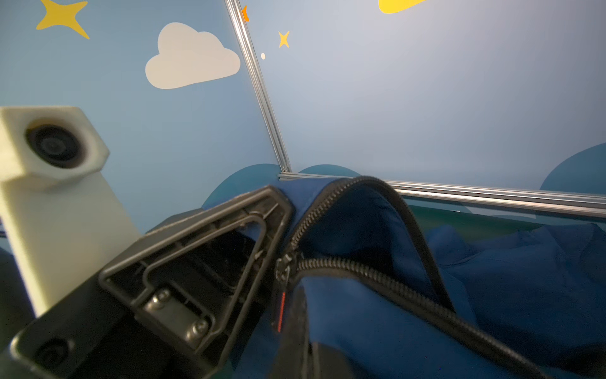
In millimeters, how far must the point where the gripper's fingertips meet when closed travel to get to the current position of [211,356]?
55

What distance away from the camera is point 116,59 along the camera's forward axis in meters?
0.547

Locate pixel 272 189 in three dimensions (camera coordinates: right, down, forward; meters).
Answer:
(-0.014, 0.005, 0.097)

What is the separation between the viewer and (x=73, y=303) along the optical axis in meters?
0.083

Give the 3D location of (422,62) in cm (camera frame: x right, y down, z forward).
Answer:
(27.2, -24.4, 48.4)

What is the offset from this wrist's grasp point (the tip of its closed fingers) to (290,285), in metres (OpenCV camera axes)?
(-0.005, -0.005, 0.001)

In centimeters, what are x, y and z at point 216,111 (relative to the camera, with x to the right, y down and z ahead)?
(-30.4, -21.1, 74.0)

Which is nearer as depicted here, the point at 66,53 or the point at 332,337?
the point at 332,337

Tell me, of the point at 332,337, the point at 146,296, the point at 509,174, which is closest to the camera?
the point at 332,337

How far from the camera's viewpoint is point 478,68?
1.407ft

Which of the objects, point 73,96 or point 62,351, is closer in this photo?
point 62,351

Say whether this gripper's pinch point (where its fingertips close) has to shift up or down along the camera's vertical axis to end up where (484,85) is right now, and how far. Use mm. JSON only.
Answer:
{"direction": "up", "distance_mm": 225}

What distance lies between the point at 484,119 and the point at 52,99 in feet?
3.143

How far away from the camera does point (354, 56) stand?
57.0cm

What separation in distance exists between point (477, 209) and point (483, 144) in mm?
167

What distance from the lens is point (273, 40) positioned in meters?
0.704

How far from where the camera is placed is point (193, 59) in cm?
67.7

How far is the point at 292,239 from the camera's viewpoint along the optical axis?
3.79 inches

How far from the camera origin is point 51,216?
9.6 centimetres

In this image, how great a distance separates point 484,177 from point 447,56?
28.3 centimetres

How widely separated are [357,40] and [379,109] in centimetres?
17.5

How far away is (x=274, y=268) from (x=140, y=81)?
71.1 centimetres

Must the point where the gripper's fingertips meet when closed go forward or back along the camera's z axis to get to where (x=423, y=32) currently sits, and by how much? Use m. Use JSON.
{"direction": "forward", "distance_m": 0.365}

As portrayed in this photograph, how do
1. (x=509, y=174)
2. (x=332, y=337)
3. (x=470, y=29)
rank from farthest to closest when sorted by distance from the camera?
(x=509, y=174), (x=470, y=29), (x=332, y=337)

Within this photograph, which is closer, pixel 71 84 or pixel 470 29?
pixel 470 29

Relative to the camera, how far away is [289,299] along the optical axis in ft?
0.316

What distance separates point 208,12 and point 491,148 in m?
0.894
